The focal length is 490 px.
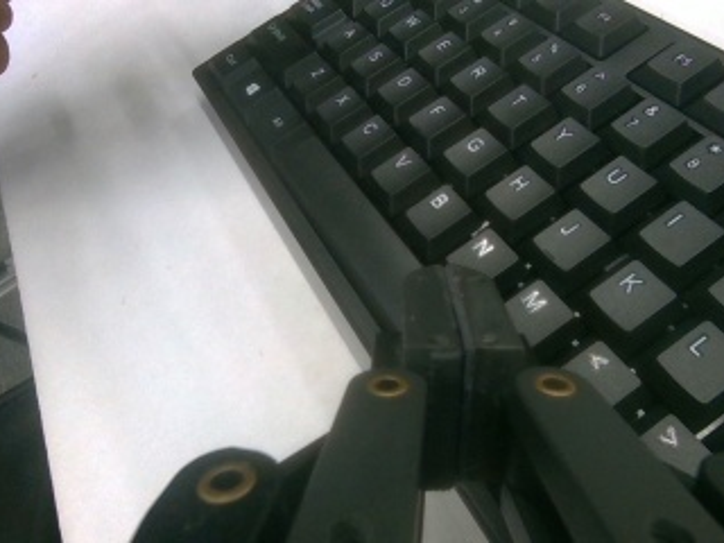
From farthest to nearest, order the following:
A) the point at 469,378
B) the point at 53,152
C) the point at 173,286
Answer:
the point at 53,152 → the point at 173,286 → the point at 469,378

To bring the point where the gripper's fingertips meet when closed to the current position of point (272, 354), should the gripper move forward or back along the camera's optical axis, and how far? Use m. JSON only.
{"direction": "forward", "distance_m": 0.034}

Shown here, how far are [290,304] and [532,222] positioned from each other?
75 mm

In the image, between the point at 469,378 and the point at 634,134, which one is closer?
the point at 469,378

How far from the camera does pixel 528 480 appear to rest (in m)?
0.064

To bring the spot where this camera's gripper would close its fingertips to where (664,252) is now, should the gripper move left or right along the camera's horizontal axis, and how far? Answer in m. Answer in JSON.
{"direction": "right", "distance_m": 0.050}

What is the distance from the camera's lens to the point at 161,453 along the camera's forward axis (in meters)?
0.141

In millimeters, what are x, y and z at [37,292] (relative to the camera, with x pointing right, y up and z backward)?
(-117, -8, -187)

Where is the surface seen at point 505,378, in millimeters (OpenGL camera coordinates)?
(22, -16, -72)

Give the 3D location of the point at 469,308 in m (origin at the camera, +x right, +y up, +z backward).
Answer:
(0.018, -0.006, -0.082)

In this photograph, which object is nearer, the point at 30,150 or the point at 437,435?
the point at 437,435

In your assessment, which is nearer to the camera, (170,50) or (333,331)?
(333,331)

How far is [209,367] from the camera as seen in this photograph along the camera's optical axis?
0.491ft

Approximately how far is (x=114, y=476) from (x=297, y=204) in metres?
0.092

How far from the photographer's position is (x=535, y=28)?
15.0cm

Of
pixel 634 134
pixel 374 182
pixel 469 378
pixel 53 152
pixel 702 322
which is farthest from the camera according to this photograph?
pixel 53 152

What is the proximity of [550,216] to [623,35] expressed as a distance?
0.067 m

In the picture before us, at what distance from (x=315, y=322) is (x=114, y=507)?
0.238 ft

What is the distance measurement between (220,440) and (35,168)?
0.540ft

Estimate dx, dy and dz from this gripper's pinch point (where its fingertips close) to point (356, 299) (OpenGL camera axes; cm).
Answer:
(-1.9, -0.1, -1.9)

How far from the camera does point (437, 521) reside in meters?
0.112

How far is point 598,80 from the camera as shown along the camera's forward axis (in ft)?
0.435

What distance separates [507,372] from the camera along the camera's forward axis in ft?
0.237

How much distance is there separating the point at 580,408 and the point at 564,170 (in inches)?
3.14

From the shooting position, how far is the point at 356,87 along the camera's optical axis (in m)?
0.170

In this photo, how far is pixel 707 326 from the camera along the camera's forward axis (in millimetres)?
94

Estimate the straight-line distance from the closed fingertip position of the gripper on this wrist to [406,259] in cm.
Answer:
1.9
